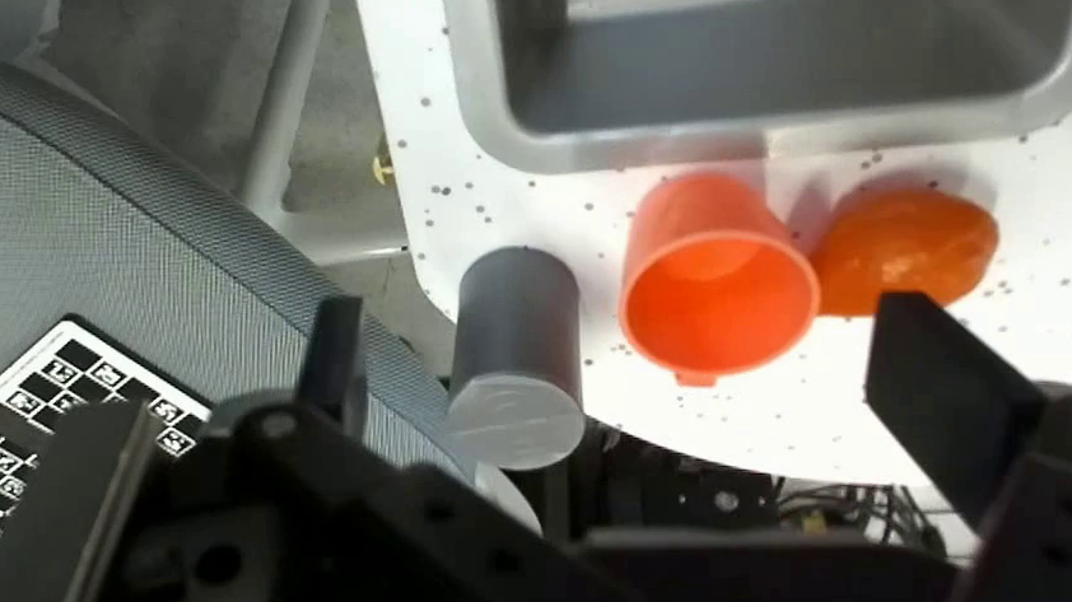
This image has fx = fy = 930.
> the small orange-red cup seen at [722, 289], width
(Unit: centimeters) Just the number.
5.8
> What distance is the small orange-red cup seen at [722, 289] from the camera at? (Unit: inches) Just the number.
12.2
